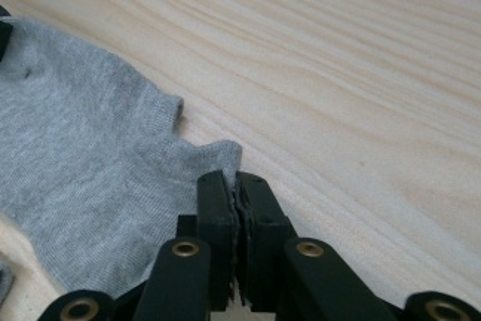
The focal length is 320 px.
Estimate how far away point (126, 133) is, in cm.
11.9
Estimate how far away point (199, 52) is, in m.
0.15
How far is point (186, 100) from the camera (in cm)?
14.1
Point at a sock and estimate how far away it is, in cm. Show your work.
Position in the image: (54, 122)
Opposite edges: (1, 209), (125, 62)
Apparent span = sqrt((125 - 1)^2 + (209 - 62)^2) = 192 px
Real span: about 7.1 cm
Depth = focal length * real span / apparent span = 320 * 7.1 / 192 = 11.8 cm
